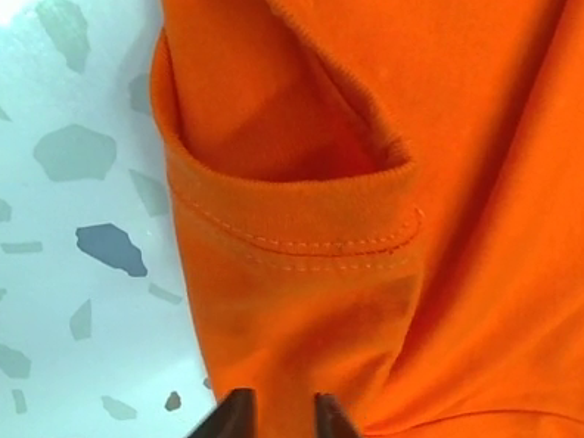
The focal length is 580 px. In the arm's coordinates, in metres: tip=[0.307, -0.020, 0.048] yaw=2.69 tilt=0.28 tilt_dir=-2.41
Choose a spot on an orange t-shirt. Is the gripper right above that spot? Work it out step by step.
Orange t-shirt: pixel (497, 198)
Going straight down, the gripper lands at: (277, 353)
Offset right in the image ≈ 0.065 m
Offset up in the image ≈ 0.038 m
Image right, in the arm's axes = (cos(yaw), sin(yaw)) = (cos(2.69), sin(2.69)) = (-0.900, 0.436)
Image up, in the arm's axes = (-sin(yaw), cos(yaw)) = (-0.436, -0.900)
Move = offset right × image right + offset up × image up = 0.065 × (-0.900, 0.436) + 0.038 × (-0.436, -0.900) = (-0.075, -0.006) m
Goal = tip + move = (0.307, -0.020) + (-0.075, -0.006) = (0.232, -0.026) m
Distance to move = √((-0.075)² + (-0.006)²) = 0.075 m
Lined up (within 0.02 m)? 0.075 ≥ 0.02, so no
